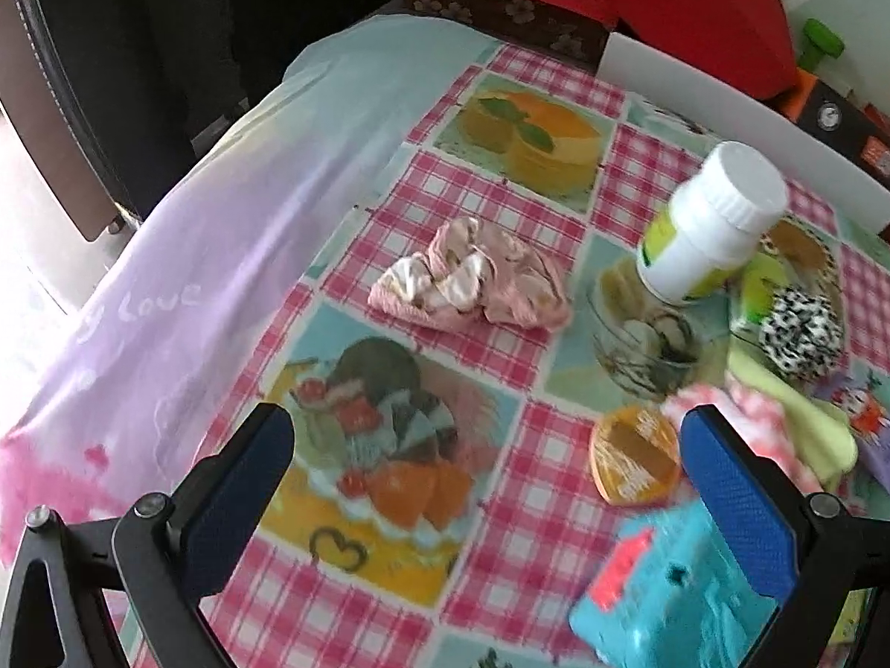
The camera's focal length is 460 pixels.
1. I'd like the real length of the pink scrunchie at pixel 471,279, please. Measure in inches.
3.7
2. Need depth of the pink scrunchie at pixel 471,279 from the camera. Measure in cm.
21.9
